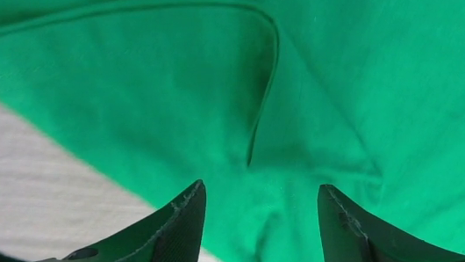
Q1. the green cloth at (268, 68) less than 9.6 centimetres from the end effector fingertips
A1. Yep.

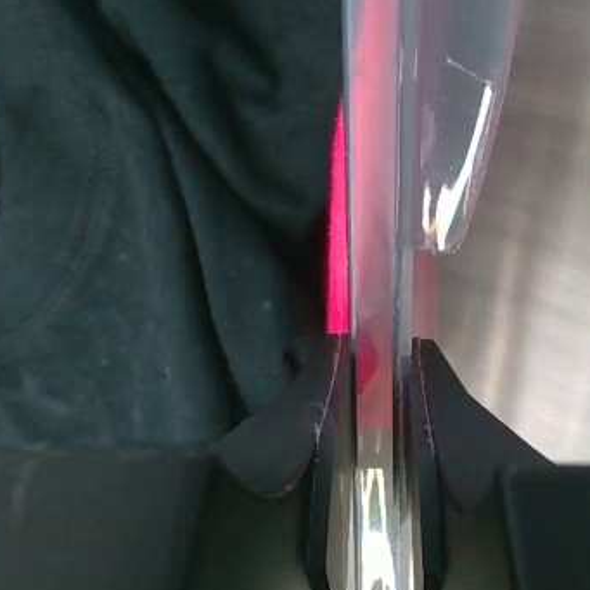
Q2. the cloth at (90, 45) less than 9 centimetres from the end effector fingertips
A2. Nope.

